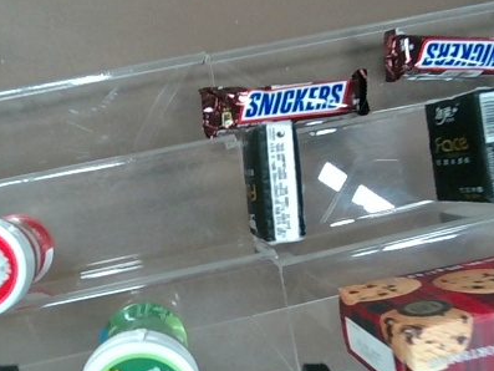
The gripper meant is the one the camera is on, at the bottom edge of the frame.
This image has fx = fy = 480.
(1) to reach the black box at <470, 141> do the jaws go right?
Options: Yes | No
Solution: Yes
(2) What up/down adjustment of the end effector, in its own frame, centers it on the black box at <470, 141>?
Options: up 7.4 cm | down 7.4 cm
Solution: up 7.4 cm
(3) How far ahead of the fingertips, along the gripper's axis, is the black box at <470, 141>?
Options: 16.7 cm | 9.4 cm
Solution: 16.7 cm
